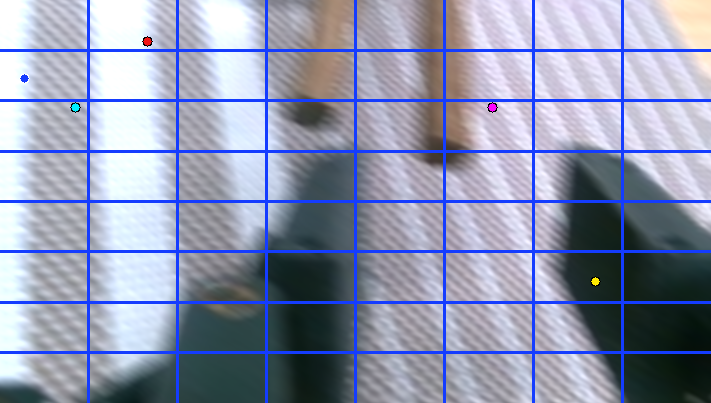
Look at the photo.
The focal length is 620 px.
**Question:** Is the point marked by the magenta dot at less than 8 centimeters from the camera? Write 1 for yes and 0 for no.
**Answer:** 0

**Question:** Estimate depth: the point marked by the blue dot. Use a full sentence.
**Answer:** From the viewpoint of this photo, the point marked by the blue dot is 11.8 centimeters away.

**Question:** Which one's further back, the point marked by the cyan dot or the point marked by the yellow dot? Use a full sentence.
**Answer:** In terms of distance to the camera, between the point marked by the cyan dot and the point marked by the yellow dot the larger belongs to the point marked by the cyan dot.

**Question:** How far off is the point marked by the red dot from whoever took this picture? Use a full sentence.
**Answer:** In camera coordinates, the point marked by the red dot has a depth of 13.1 centimeters.

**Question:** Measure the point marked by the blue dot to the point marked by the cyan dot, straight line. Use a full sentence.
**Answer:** The distance separating the point marked by the blue dot and the point marked by the cyan dot is roughly 1.1 centimeters.

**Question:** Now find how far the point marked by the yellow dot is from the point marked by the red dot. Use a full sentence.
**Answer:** The vector from the point marked by the red dot to the point marked by the yellow dot has a length of 10.1 centimeters.

